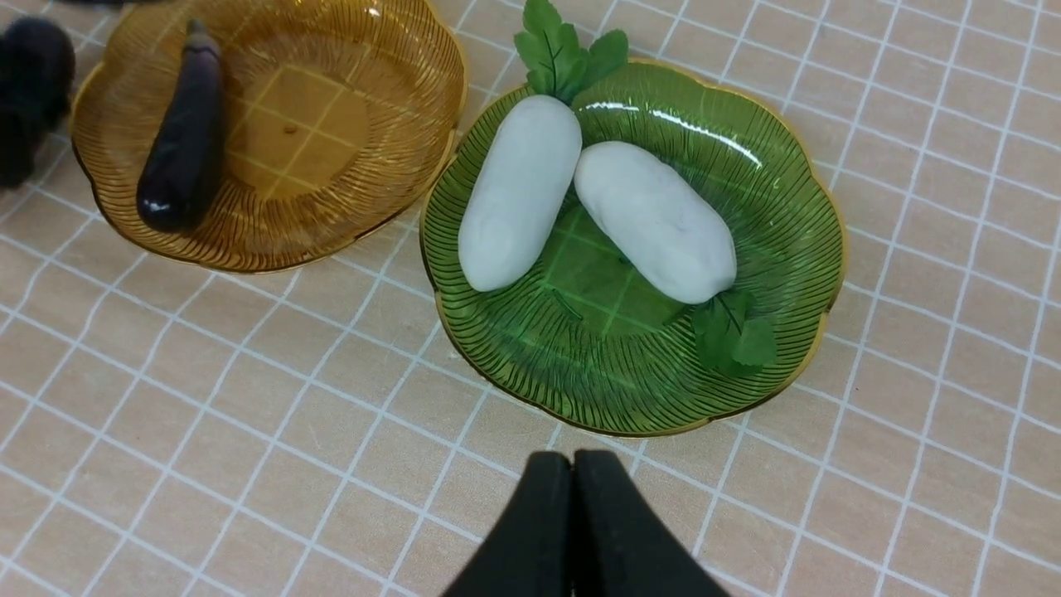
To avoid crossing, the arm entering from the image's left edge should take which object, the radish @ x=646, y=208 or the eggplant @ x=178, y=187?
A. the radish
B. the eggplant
B. the eggplant
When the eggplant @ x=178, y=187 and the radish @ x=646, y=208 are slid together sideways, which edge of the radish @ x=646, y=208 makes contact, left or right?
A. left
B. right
A. left
